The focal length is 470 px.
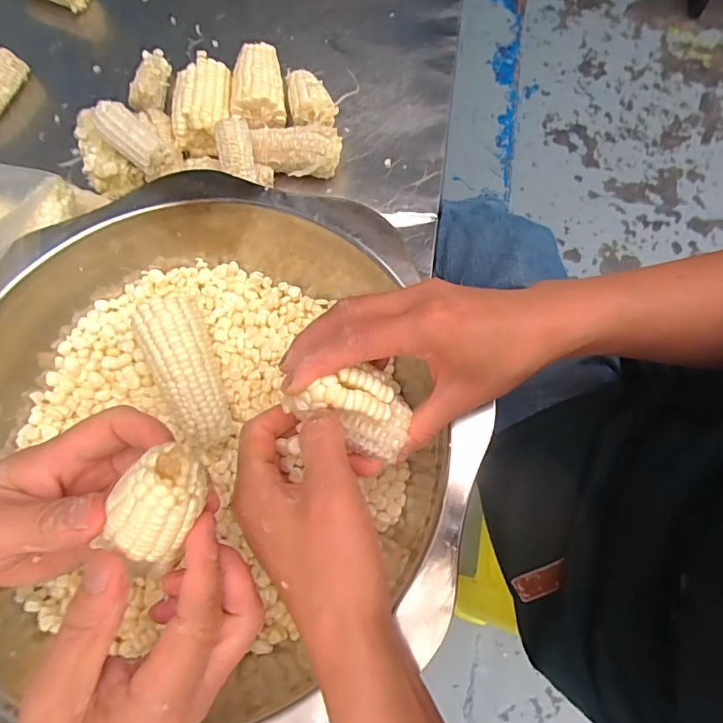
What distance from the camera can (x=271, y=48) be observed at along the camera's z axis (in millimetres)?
492

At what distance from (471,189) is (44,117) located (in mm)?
927

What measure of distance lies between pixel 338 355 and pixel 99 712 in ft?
0.578

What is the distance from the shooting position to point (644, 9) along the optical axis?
1368mm

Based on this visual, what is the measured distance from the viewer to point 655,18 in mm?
1362

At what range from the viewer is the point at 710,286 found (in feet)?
0.934

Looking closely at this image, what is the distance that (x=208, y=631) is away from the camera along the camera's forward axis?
0.648ft

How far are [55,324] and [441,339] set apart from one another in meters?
0.339

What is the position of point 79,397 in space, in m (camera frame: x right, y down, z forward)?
(-0.228, 0.030, 0.383)

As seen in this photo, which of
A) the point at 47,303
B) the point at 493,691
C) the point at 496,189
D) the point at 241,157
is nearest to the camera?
the point at 47,303

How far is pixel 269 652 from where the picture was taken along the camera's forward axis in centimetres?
31.4

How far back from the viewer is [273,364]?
0.393 m

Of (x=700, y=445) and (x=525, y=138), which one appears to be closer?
(x=700, y=445)

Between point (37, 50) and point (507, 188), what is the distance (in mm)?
992

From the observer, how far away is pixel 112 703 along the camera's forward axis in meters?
0.187

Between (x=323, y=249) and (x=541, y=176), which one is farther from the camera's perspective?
(x=541, y=176)

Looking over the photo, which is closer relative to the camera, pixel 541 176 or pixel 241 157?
pixel 241 157

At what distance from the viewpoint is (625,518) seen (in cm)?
35.3

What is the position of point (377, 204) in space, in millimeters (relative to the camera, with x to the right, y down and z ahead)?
(16, -157, 474)

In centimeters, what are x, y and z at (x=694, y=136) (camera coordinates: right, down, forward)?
(87.4, -59.1, 124.1)

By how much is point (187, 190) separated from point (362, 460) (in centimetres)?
24.5

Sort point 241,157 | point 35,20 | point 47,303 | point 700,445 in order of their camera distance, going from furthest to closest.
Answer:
point 35,20
point 241,157
point 47,303
point 700,445

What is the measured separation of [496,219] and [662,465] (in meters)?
0.247
